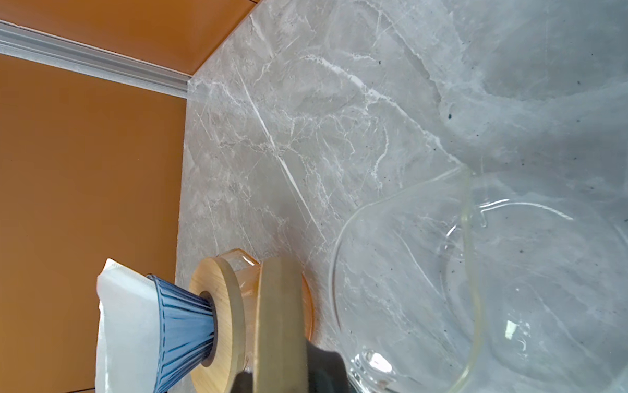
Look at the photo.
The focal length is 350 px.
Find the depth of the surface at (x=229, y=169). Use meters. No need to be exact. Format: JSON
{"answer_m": 0.55}

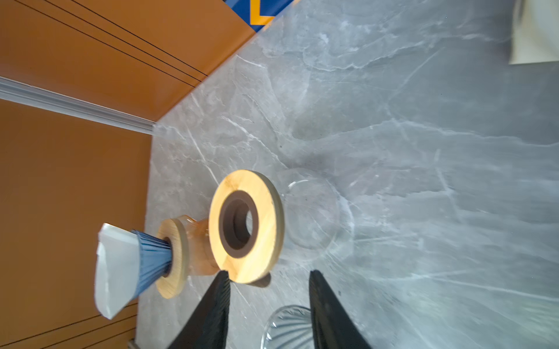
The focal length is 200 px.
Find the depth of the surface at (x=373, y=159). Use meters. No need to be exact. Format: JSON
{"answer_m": 0.23}

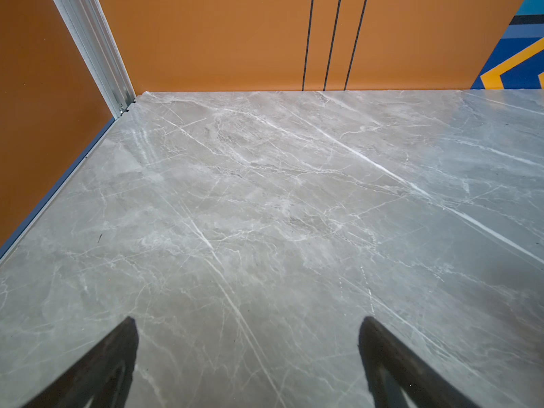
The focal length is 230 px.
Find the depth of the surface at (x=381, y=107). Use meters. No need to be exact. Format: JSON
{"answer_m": 0.35}

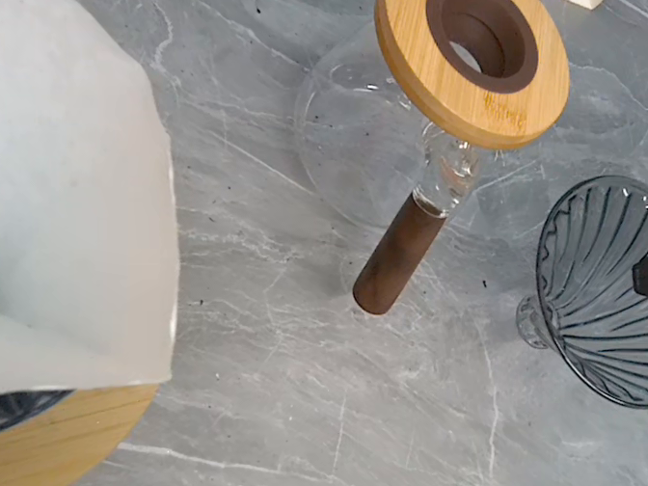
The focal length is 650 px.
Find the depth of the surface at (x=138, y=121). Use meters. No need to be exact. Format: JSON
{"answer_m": 0.15}

